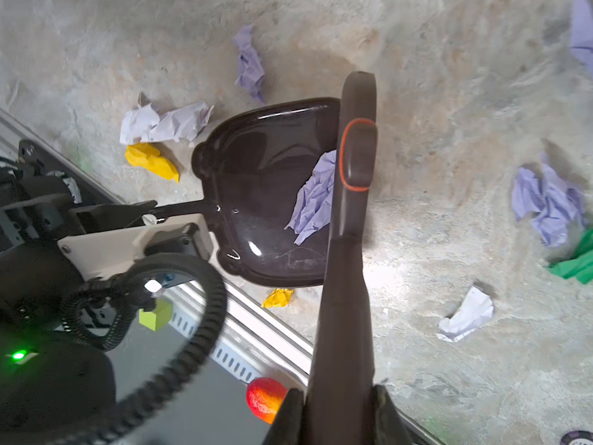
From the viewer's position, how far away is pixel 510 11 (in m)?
0.235

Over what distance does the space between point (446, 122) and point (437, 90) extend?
1.13 inches

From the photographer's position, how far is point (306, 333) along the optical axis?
1.296 ft

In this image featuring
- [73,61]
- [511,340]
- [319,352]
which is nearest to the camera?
[319,352]

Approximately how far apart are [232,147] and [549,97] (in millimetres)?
281

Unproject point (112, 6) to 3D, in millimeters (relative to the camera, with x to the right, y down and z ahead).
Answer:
(-212, -237, 391)

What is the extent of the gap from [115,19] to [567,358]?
2.023ft

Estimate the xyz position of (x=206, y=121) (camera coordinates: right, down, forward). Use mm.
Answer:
(-100, -107, 364)

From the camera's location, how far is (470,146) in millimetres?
268

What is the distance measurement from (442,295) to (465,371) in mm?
92

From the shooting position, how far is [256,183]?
30.4cm

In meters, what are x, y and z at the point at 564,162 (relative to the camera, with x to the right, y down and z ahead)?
(0.235, -0.049, 0.241)

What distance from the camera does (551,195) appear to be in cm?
23.5

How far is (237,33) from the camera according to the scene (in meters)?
0.333

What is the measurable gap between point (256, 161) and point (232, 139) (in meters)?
0.028

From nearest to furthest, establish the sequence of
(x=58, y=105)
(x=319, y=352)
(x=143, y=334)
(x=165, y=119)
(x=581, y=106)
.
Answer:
1. (x=319, y=352)
2. (x=581, y=106)
3. (x=165, y=119)
4. (x=58, y=105)
5. (x=143, y=334)

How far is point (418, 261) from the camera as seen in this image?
0.313 meters

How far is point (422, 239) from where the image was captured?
1.005 ft

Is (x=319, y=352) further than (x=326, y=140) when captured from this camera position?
No

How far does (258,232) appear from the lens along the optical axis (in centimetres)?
32.1

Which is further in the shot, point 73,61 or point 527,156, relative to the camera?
point 73,61

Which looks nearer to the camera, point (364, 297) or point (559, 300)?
point (364, 297)

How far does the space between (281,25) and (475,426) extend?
18.63 inches
